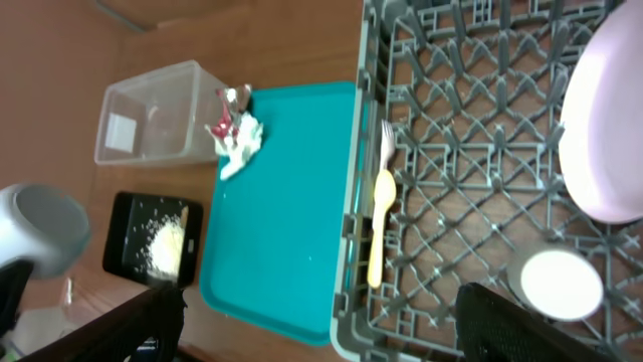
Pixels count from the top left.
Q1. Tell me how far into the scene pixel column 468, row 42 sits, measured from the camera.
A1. Depth: 446 millimeters.

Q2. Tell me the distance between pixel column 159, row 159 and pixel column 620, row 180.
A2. About 659 millimeters.

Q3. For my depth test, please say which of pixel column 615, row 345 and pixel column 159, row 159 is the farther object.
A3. Probably pixel column 159, row 159.

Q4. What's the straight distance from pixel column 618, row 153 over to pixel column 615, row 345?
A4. They're about 192 millimeters apart.

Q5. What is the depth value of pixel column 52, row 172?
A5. Close to 828 millimeters.

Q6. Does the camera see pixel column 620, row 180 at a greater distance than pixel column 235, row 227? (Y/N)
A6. N.

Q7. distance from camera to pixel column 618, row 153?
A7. Pixel column 618, row 153 sits about 292 millimeters away.

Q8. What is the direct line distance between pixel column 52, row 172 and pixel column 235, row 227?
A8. About 580 millimeters.

